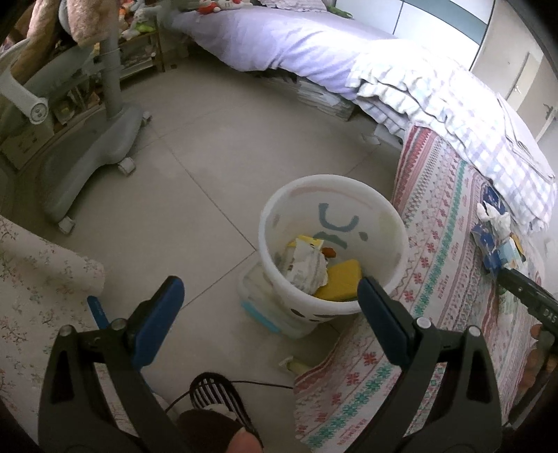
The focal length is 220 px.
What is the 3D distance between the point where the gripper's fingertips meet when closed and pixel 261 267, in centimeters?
26.3

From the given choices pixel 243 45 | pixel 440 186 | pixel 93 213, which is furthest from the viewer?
pixel 243 45

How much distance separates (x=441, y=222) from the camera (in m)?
0.252

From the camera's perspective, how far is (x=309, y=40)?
0.507 metres

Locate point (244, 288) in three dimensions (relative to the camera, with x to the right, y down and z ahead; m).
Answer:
(-0.046, 0.125, 0.373)

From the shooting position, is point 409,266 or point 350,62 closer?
point 409,266

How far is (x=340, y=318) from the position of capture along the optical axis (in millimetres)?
460

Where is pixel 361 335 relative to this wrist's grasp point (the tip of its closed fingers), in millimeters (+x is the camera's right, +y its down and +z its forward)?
(103, 97, 71)

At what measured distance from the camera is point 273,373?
38.9cm

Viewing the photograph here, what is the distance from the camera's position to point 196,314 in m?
0.444

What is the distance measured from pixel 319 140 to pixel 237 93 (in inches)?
18.59

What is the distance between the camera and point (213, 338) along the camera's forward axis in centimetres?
42.1

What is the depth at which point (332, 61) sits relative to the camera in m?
0.499

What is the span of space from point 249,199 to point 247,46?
26.12 inches

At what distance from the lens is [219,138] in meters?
0.722

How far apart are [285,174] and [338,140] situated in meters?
0.298

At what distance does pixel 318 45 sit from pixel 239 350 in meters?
0.873

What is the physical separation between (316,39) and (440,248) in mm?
675

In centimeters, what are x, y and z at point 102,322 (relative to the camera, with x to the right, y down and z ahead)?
(-41.6, 25.5, 36.3)

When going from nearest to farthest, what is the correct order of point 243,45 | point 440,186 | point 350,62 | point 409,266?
point 409,266 < point 440,186 < point 350,62 < point 243,45

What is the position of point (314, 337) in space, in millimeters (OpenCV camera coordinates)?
(102, 274, 435)

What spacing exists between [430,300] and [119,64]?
1.023 m

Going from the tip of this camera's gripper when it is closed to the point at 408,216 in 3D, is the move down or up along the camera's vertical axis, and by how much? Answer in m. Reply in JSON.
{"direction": "up", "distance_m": 0.039}

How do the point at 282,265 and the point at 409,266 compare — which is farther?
the point at 282,265

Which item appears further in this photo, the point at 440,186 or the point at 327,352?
the point at 327,352

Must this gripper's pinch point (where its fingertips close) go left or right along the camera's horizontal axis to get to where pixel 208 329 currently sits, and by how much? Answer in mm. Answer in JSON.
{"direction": "left", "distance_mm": 141}

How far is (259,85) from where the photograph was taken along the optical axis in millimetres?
936
